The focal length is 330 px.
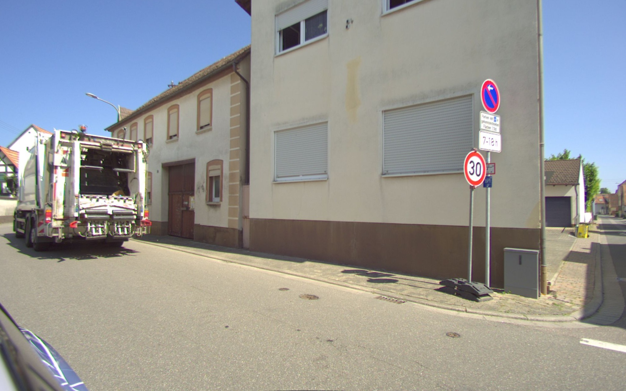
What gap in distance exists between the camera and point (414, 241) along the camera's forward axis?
7.05 m

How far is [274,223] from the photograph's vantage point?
31.6 ft

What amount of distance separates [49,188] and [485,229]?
10.5 m

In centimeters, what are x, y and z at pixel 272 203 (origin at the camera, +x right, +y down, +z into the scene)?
(-107, 25, 967)

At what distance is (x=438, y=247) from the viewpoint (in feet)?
22.2

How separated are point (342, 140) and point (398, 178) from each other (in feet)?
5.90

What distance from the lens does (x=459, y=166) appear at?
21.6ft

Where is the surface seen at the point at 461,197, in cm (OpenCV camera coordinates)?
(307, 7, 650)

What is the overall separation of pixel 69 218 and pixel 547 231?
1029 centimetres

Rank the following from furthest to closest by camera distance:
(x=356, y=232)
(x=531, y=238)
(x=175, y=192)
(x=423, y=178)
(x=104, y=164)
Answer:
(x=175, y=192), (x=104, y=164), (x=356, y=232), (x=423, y=178), (x=531, y=238)

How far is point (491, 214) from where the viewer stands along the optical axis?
20.2 feet

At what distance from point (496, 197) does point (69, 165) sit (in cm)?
973

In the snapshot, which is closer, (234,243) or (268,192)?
(268,192)

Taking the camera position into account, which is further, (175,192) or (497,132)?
(175,192)

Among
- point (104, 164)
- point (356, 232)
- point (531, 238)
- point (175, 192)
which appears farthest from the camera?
point (175, 192)

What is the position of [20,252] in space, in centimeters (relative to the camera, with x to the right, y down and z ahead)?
(-869, 170, 982)

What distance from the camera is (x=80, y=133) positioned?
328 inches

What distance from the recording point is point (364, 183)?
7.82 metres

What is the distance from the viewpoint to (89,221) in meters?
8.13

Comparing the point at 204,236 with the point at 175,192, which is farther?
the point at 175,192

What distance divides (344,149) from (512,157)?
3.65 metres

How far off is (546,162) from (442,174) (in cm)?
175

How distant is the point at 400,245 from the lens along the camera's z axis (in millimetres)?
7267
